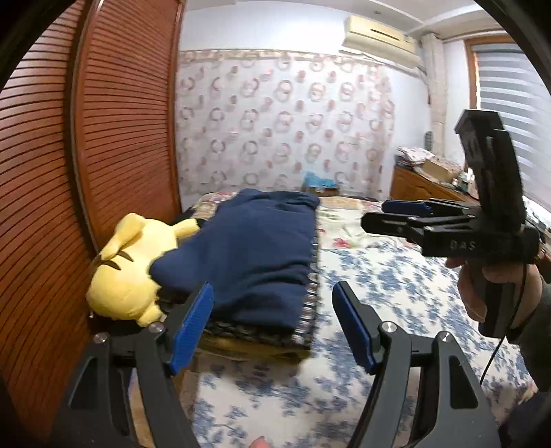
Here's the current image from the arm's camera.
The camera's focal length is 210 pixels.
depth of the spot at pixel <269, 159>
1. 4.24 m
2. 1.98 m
2
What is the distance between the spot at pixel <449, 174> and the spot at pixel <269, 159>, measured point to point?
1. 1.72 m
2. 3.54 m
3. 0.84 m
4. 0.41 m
1
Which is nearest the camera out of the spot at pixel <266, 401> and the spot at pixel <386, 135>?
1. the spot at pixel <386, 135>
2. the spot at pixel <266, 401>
2
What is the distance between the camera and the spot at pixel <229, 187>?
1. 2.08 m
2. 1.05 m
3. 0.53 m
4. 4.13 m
1
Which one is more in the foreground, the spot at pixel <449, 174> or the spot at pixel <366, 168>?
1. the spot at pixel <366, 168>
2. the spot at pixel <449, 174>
2
